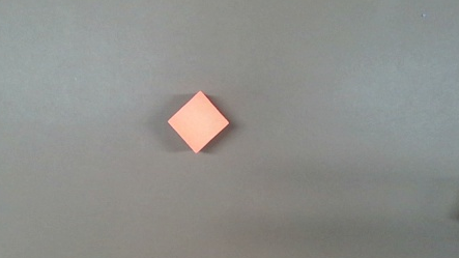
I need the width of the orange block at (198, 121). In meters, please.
0.061 meters

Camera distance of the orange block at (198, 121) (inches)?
21.7 inches

